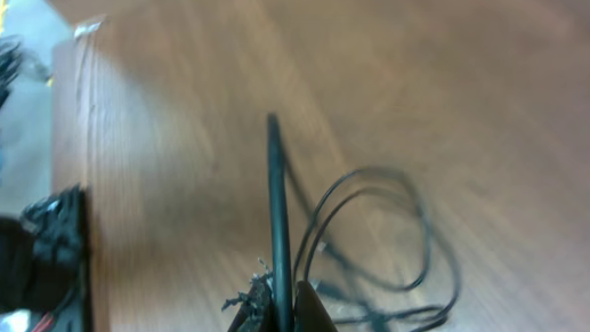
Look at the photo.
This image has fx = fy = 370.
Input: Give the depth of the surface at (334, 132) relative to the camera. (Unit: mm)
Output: 510
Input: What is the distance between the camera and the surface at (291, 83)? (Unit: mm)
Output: 571
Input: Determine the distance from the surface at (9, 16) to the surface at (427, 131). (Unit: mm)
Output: 3183
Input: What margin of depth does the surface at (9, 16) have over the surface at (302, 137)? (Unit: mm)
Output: 2040
